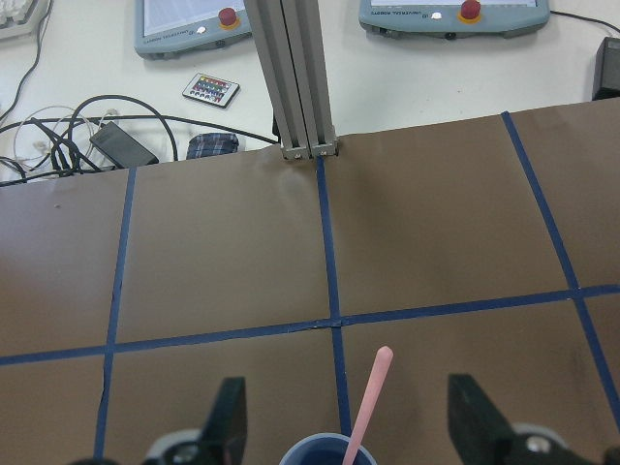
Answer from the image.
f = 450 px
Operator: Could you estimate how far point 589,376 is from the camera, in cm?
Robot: 41.2
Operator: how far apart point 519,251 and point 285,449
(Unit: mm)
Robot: 310
